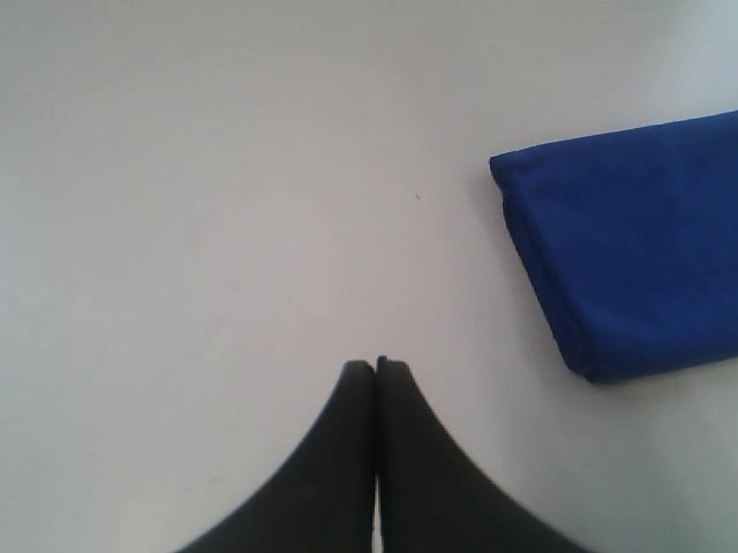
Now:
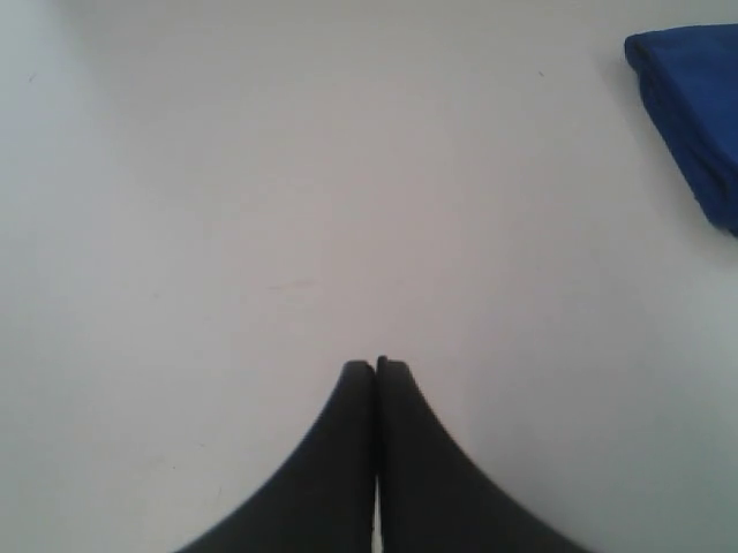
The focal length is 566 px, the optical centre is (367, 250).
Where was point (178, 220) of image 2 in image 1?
[88, 427]
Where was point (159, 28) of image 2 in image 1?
[31, 164]
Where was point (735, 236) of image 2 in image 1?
[587, 380]
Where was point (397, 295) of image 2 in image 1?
hidden
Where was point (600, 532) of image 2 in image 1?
out of view
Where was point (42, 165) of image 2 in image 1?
out of view
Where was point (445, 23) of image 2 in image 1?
[326, 139]
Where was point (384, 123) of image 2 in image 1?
[279, 276]
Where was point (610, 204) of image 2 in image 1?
[486, 354]
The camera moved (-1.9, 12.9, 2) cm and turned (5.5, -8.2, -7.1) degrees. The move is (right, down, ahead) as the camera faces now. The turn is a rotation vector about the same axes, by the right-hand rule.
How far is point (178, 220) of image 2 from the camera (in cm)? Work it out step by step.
Same point in image 1: (88, 427)
Lens distortion: small
Corrected for the turn = (88, 427) rotated by (-5.5, 8.2, 7.1) degrees = (154, 445)
Disparity in y = 445 - 220 = 225 px
Pixels from centre = 445 - 250 = 195 px
Depth = (focal length * move down - pixels from centre * move ahead) / disparity = (566 * 12.9 - 195 * 2) / 225 = (7301.4 - 390) / 225 = 6911.4 / 225 = 30.7 cm
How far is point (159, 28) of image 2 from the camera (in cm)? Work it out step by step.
Same point in image 1: (31, 164)
Lens distortion: small
Corrected for the turn = (31, 164) rotated by (-5.5, 8.2, 7.1) degrees = (144, 190)
Disparity in y = 190 - 28 = 162 px
Pixels from centre = 190 - 250 = -60 px
Depth = (focal length * move down - pixels from centre * move ahead) / disparity = (566 * 12.9 - (-60) * 2) / 162 = (7301.4 - (-120)) / 162 = 7421.4 / 162 = 45.8 cm
